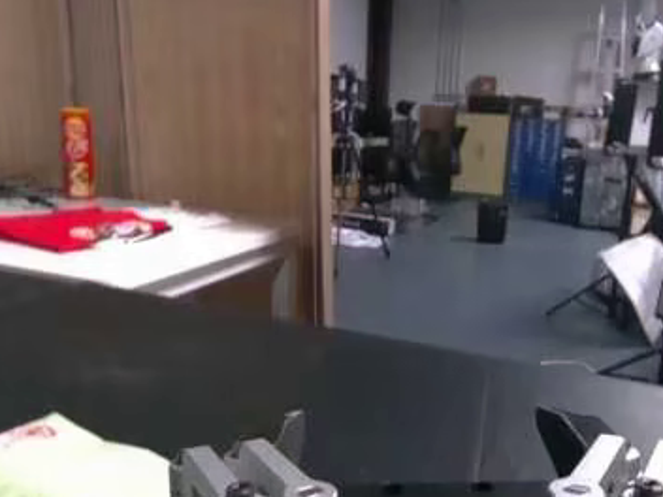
Q1. closer one? the red cloth seen at <66, 226> / the point at <584, 174>
A1. The red cloth seen at <66, 226>.

Q2. How far from the camera would you say the point at <155, 415> is?
A2. 47 cm.

Q3. Would you say the point at <23, 253> sits under 190 cm away from the camera? (Y/N)
A3. Y.

Q4. What's the camera depth reading for the point at <130, 113>?
A4. 161 cm.

Q5. State how much farther from the camera the point at <451, 138> is than the point at <174, 91>.
A5. 593 cm.

Q6. distance from camera to the point at <206, 328>?
A6. 66 cm.

